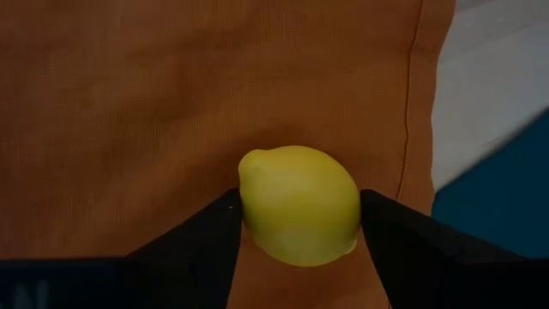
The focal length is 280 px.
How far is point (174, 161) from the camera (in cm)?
11.0
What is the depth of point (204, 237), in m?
0.068
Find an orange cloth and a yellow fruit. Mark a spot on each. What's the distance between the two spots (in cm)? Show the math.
Orange cloth: pixel (153, 86), depth: about 10.5 cm
Yellow fruit: pixel (300, 196), depth: about 9.4 cm
Difference in the image plane: about 6.8 cm
Depth difference = 10.5 - 9.4 = 1.1 cm
Straight-line distance = sqrt(difference in the image plane^2 + depth difference^2) = sqrt(6.8^2 + 1.1^2) = 6.9 cm
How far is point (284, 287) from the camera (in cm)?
13.0
